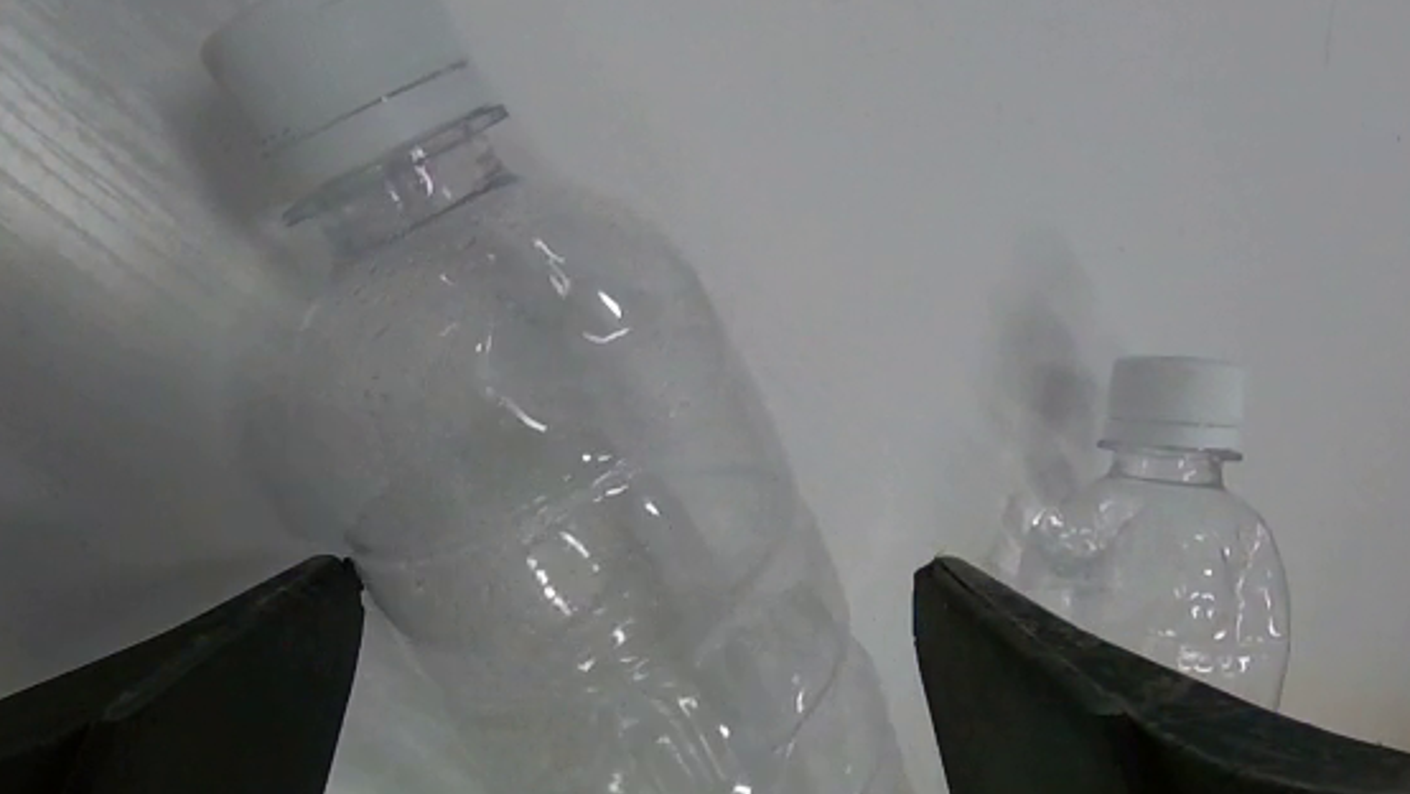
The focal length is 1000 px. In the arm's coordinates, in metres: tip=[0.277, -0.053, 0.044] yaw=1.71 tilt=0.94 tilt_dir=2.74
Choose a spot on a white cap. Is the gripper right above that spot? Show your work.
White cap: pixel (344, 64)
Where the gripper would land: (557, 553)
Error right in the picture ≈ -0.033 m
Error up in the picture ≈ 0.074 m
Picture right, in the arm's axes = (cos(yaw), sin(yaw)) = (cos(1.71), sin(1.71)) = (-0.139, 0.990)
Picture up, in the arm's axes = (-sin(yaw), cos(yaw)) = (-0.990, -0.139)
Move = error right × picture right + error up × picture up = -0.033 × (-0.139, 0.990) + 0.074 × (-0.990, -0.139) = (-0.069, -0.043) m
Target = tip + move = (0.277, -0.053) + (-0.069, -0.043) = (0.208, -0.096) m
Distance to move = √((-0.069)² + (-0.043)²) = 0.081 m
Lined up (within 0.02 m)? 0.081 ≥ 0.02, so no
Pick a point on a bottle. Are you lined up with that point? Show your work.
Bottle: pixel (512, 405)
Where the gripper would land: (557, 553)
Error right in the picture ≈ -0.008 m
Error up in the picture ≈ 0.025 m
Picture right, in the arm's axes = (cos(yaw), sin(yaw)) = (cos(1.71), sin(1.71)) = (-0.139, 0.990)
Picture up, in the arm's axes = (-sin(yaw), cos(yaw)) = (-0.990, -0.139)
Move = error right × picture right + error up × picture up = -0.008 × (-0.139, 0.990) + 0.025 × (-0.990, -0.139) = (-0.024, -0.011) m
Target = tip + move = (0.277, -0.053) + (-0.024, -0.011) = (0.253, -0.064) m
Distance to move = √((-0.024)² + (-0.011)²) = 0.026 m
Lined up (within 0.02 m)? 0.026 ≥ 0.02, so no
